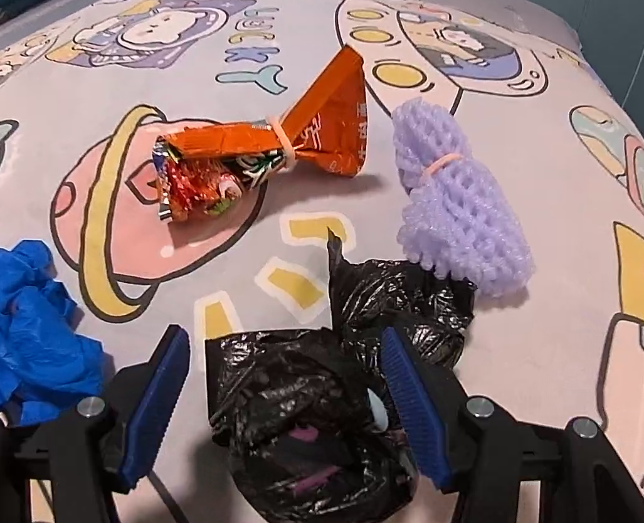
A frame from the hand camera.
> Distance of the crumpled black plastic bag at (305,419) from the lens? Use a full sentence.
The camera sees the crumpled black plastic bag at (305,419) at a depth of 102 mm.
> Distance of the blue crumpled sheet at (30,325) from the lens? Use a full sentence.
The camera sees the blue crumpled sheet at (30,325) at a depth of 125 mm.
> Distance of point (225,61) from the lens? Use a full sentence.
The camera sees point (225,61) at a depth of 334 mm.
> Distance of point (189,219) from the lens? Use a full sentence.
The camera sees point (189,219) at a depth of 203 mm.
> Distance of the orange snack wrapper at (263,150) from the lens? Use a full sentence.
The camera sees the orange snack wrapper at (263,150) at a depth of 188 mm.
